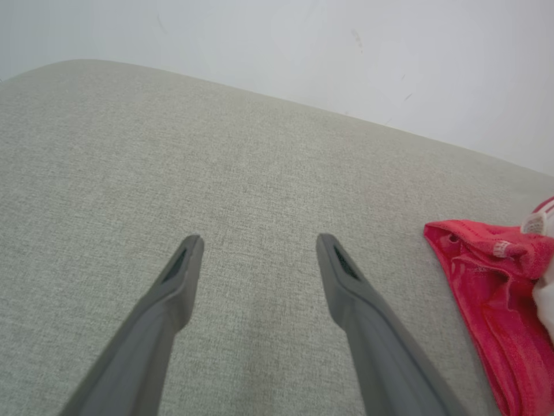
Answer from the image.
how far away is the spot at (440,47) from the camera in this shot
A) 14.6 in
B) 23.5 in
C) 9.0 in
B
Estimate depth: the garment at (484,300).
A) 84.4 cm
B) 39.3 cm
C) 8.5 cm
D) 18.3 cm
D
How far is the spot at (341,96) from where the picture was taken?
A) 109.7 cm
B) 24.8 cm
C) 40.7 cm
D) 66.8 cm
D
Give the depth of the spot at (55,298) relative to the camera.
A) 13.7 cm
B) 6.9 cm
A
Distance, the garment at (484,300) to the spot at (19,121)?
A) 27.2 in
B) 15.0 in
B
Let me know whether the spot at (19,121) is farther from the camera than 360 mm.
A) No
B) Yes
A
